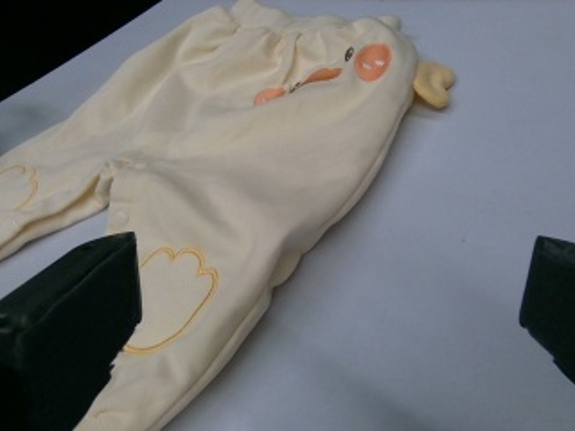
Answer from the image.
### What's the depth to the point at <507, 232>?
~17.7 cm

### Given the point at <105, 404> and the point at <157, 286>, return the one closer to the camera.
The point at <105, 404>

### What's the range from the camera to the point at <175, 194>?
~22.1 cm

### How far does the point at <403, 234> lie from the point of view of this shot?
~19.5 cm

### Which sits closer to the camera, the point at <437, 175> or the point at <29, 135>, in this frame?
The point at <437, 175>

